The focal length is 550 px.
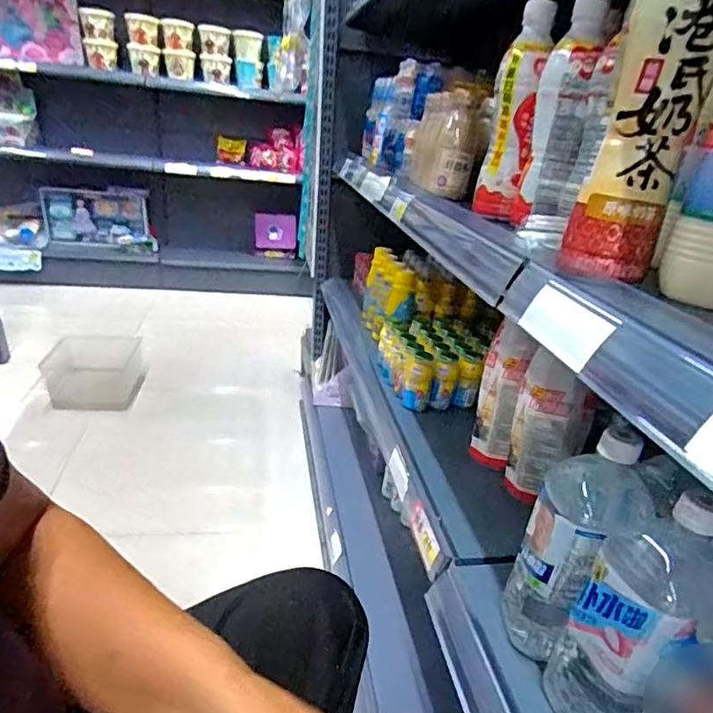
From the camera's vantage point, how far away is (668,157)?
0.371 meters

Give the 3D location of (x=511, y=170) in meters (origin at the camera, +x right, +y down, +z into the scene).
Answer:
(0.176, -0.201, 0.660)

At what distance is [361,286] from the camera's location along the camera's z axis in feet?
5.036

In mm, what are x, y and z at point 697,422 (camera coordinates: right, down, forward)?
(161, 33, 253)

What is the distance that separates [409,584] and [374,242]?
2.869ft

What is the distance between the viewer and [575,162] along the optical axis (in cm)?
58.6

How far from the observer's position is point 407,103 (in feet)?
3.782

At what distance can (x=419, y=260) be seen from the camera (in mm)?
1220

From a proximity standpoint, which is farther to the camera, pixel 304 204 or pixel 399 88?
pixel 304 204

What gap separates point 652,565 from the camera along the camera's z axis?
0.366m

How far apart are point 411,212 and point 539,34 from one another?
0.268 m

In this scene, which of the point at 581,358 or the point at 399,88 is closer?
the point at 581,358

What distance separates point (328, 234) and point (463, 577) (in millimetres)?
1245

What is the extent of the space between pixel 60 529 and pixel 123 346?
175.7 centimetres

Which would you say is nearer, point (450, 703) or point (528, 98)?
point (528, 98)

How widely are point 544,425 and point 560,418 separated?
2.4 cm

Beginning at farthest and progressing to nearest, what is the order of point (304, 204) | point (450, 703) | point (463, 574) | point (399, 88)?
point (304, 204) > point (399, 88) > point (450, 703) > point (463, 574)

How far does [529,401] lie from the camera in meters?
0.654

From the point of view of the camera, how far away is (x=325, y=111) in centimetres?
152.1

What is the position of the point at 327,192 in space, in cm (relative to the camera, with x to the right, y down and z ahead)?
(-7.8, -42.8, 160.0)

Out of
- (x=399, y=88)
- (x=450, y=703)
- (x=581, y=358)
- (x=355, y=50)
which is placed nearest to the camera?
(x=581, y=358)

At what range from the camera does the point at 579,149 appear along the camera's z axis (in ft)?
1.887

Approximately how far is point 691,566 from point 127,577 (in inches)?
14.97
